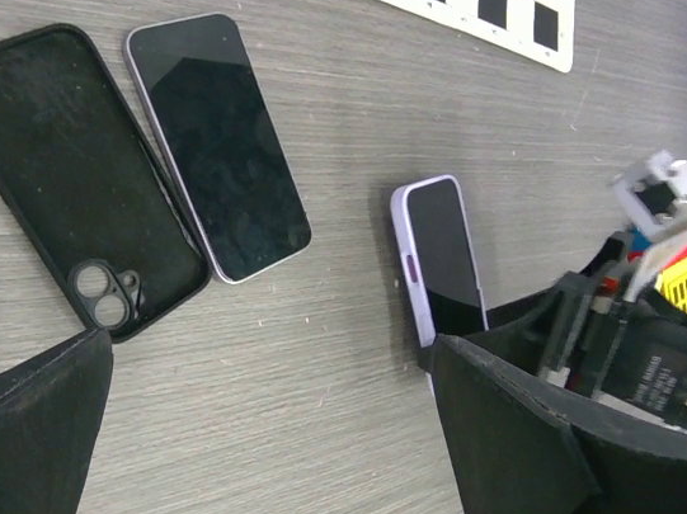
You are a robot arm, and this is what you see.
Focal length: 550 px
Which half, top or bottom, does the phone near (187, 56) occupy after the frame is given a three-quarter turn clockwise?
bottom
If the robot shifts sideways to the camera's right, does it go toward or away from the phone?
away from
